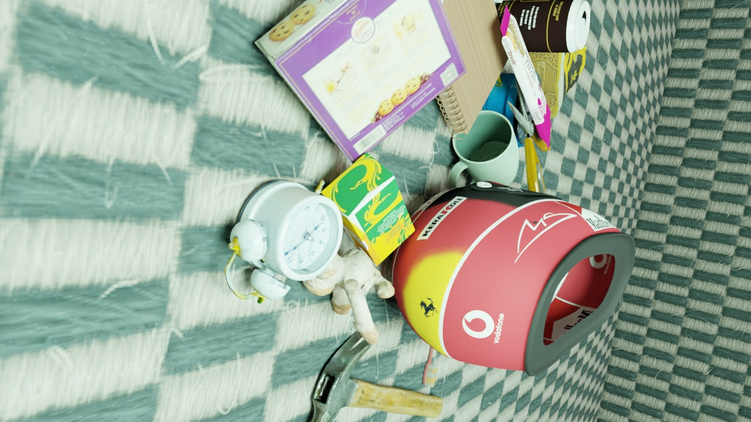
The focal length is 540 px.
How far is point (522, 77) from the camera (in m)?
0.738
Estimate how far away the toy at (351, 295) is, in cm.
53.1
